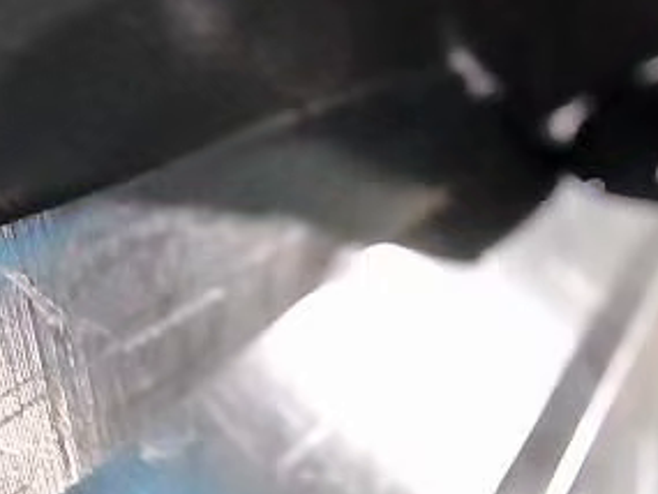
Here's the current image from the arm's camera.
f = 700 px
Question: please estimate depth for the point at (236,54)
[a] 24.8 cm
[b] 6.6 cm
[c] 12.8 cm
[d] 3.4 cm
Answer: b

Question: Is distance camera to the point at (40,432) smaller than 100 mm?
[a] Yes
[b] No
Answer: a

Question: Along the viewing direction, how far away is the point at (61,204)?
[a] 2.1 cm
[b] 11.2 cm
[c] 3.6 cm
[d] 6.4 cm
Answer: d

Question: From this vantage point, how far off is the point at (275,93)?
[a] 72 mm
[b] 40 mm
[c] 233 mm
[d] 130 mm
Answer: a

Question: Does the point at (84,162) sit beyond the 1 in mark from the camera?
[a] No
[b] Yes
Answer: b

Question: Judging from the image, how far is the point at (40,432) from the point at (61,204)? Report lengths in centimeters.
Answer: 2.1 cm

